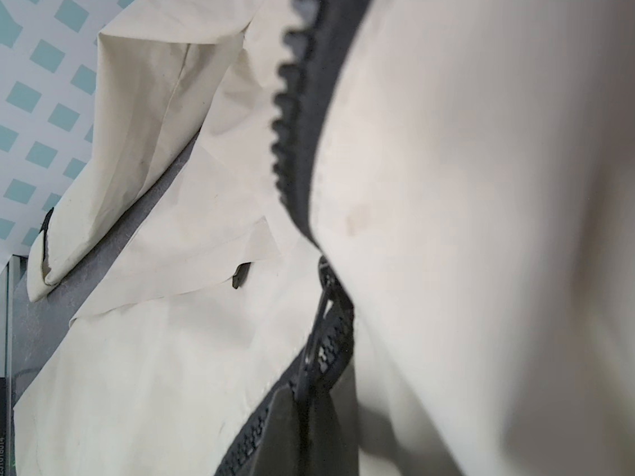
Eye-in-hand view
Is it pixel (71, 257) or pixel (81, 18) that's closer to the camera? Answer: pixel (71, 257)
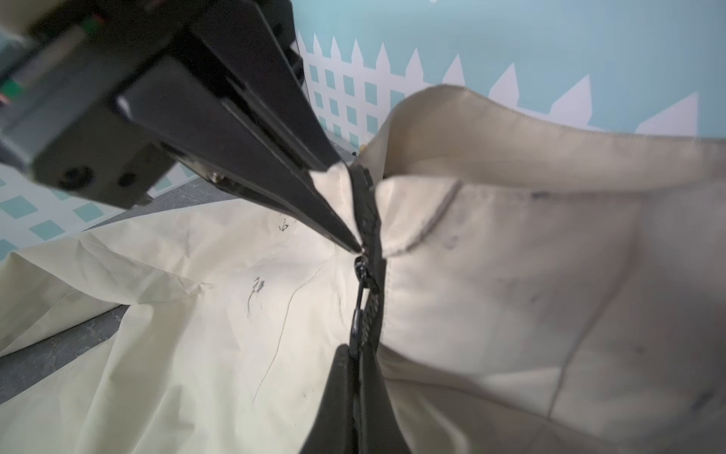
Is it pixel (118, 40) or pixel (187, 256) that's closer to the camera? Answer: pixel (118, 40)
